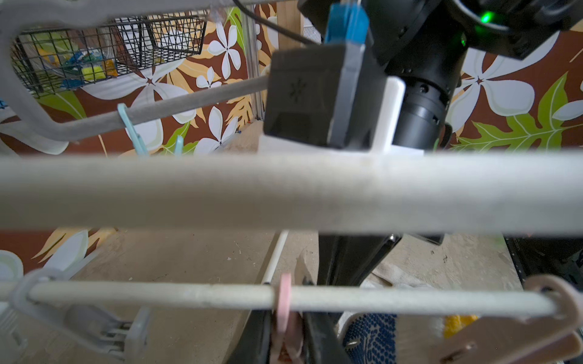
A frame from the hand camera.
**Question:** is point (60, 113) more distant from the lens than point (389, 48)
**Answer:** yes

**Question:** is point (109, 264) more distant from the lens than point (428, 112)
**Answer:** yes

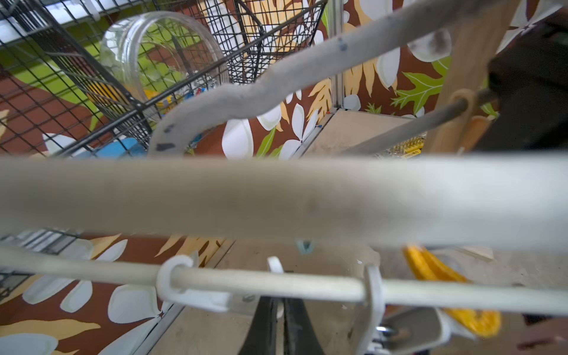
**Question:** is point (368, 17) more distant from the lens than point (64, 20)
**Answer:** yes

**Question:** is point (356, 240) more distant from the lens than point (243, 31)
**Answer:** no

